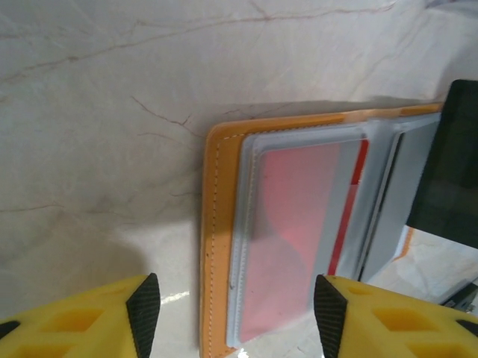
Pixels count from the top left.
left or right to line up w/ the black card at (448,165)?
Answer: right
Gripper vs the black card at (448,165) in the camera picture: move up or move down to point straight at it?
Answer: up
